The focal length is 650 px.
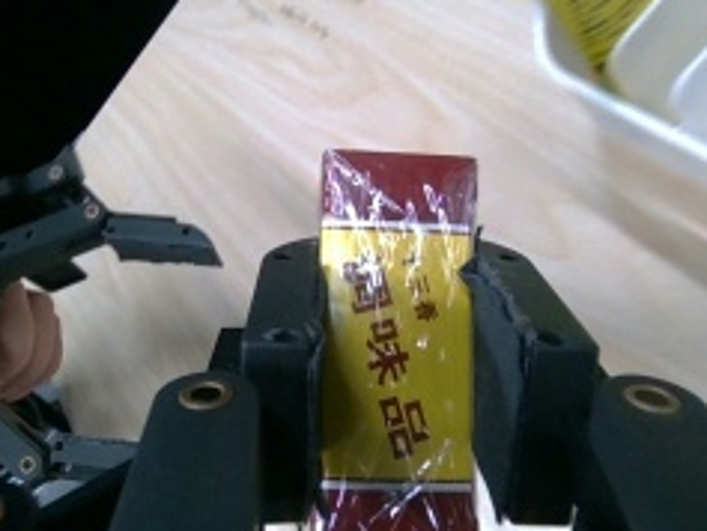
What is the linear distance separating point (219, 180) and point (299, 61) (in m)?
0.081

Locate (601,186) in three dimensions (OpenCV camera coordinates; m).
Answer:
(0.091, -0.029, 0.241)

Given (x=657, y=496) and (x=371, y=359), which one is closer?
(x=657, y=496)

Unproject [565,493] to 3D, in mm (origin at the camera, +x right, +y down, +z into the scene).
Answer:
(25, 27, 79)

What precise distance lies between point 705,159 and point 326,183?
0.125 meters

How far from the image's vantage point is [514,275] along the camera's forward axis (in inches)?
3.61

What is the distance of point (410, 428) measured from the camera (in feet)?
0.307

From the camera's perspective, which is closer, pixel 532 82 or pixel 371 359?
pixel 371 359

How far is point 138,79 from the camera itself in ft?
1.466

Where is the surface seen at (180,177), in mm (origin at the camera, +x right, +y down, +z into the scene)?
(-104, -53, 383)

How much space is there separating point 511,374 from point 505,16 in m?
0.250

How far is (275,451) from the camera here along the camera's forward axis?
7.6 cm

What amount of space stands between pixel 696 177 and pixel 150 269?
0.280m

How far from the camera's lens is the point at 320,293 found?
0.092 meters

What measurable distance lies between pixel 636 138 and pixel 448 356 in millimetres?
156

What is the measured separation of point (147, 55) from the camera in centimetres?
45.1

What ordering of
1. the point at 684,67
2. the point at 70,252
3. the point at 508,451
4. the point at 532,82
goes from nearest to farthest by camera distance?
the point at 508,451 < the point at 684,67 < the point at 70,252 < the point at 532,82

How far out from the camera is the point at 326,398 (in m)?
0.094

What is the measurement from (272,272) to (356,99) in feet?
0.807

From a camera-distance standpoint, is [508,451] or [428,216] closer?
[508,451]

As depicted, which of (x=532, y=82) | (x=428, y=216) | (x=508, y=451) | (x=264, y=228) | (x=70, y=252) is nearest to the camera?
(x=508, y=451)

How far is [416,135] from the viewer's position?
295 millimetres

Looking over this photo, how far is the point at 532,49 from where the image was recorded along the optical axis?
0.905ft
